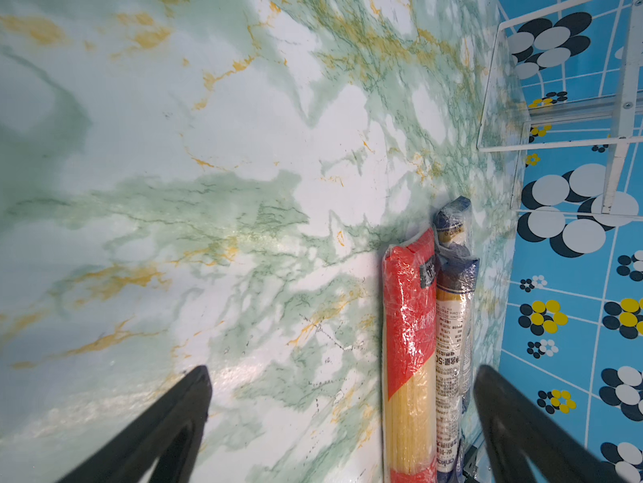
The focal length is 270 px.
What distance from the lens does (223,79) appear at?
0.129m

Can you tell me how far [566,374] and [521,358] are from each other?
3.49 inches

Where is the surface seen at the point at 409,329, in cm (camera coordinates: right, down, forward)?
(7.7, 7.0, 23.3)

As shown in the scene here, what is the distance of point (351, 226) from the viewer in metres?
0.208

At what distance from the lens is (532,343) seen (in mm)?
660

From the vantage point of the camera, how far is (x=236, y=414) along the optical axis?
0.161m

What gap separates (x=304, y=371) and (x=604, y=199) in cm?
56.9

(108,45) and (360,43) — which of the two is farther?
(360,43)

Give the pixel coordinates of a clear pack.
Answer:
[453,335]

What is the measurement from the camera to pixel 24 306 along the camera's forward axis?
0.099m

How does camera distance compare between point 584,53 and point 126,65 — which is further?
point 584,53

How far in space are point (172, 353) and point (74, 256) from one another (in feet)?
0.182

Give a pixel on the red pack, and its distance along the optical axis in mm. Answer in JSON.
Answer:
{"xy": [408, 335], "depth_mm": 234}

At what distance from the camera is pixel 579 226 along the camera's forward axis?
2.005ft

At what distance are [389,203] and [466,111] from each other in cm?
21.2

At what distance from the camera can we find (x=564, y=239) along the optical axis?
629 mm

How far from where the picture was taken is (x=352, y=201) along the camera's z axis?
205 millimetres

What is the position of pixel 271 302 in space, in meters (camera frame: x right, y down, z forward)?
(-0.029, 0.033, 0.167)

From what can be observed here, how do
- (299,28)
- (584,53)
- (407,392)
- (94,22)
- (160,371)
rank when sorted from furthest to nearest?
(584,53)
(407,392)
(299,28)
(160,371)
(94,22)
